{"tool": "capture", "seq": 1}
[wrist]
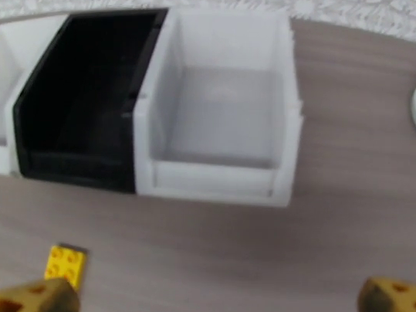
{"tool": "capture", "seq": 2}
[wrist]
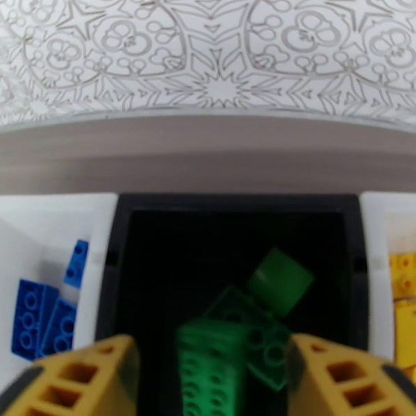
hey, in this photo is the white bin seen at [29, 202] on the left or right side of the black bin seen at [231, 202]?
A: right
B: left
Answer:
B
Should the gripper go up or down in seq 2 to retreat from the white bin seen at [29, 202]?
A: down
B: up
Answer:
A
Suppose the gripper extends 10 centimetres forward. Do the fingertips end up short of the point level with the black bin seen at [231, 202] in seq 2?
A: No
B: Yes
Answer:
A
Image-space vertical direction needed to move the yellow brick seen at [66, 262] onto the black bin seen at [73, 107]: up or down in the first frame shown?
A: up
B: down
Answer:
A
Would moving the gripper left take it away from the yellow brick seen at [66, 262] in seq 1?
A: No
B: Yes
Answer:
A
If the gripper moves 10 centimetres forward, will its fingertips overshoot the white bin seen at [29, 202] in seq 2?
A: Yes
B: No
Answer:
A
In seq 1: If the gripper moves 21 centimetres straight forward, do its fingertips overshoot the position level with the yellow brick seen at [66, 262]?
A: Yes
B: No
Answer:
A
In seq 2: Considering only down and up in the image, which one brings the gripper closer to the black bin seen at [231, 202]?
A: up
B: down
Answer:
A
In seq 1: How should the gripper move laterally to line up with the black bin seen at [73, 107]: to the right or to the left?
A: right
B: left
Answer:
B
